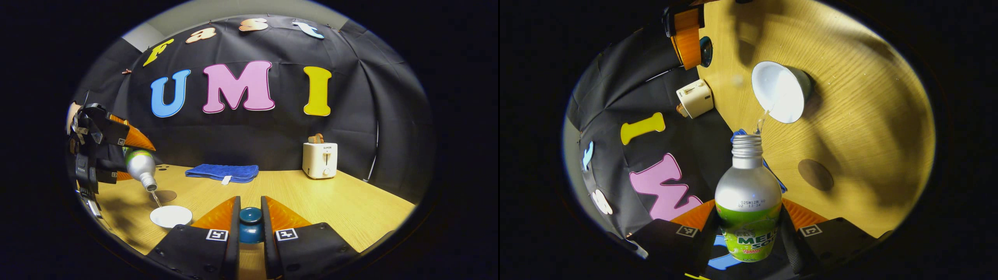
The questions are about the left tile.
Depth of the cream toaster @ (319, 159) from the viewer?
about 43.5 centimeters

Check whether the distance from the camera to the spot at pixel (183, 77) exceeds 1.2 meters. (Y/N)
N

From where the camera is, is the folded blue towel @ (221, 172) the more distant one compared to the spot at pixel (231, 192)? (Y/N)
Y

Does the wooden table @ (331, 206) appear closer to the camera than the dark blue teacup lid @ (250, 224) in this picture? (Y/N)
N

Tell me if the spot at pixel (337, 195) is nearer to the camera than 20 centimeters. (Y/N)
N

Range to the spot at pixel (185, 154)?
about 71.0 centimeters

